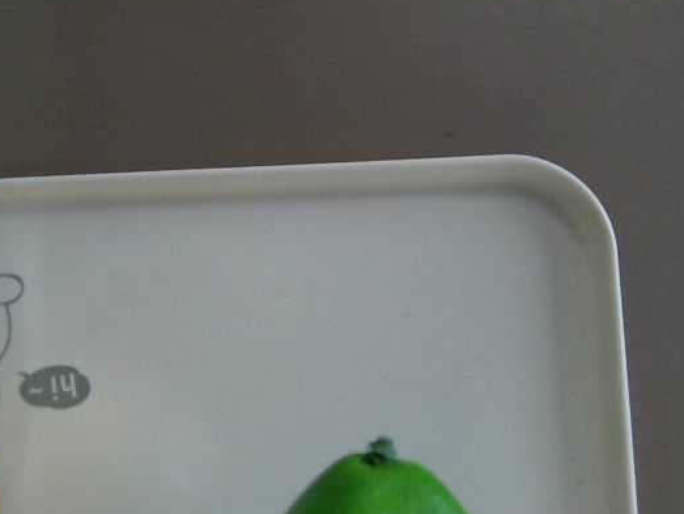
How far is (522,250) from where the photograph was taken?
0.219 m

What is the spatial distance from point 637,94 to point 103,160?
204 mm

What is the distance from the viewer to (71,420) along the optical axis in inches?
8.96

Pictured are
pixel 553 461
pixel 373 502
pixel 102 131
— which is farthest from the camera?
pixel 102 131

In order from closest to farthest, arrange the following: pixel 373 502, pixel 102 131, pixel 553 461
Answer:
pixel 373 502 < pixel 553 461 < pixel 102 131

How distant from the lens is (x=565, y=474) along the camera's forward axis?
212mm

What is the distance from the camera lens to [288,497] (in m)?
0.219

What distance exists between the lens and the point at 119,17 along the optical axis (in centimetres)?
24.0

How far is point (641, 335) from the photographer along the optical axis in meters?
0.216

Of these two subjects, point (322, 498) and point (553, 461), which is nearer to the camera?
point (322, 498)

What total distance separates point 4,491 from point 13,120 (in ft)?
0.476

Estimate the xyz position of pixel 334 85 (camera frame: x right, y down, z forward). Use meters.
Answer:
(-0.003, -0.066, 0.231)

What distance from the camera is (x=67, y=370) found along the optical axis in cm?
22.9

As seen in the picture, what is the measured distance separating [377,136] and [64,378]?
0.494 ft

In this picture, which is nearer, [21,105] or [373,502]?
[373,502]

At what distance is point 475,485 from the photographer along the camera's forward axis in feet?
0.703

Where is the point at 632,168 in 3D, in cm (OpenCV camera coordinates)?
(10.4, -3.2, 22.0)

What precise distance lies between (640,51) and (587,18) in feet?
0.073

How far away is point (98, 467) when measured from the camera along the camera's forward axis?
8.87 inches

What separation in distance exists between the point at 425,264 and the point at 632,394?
0.272 feet

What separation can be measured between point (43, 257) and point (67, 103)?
0.063 m

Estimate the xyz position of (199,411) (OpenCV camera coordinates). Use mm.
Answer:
(-53, 57, 224)

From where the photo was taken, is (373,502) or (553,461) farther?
(553,461)
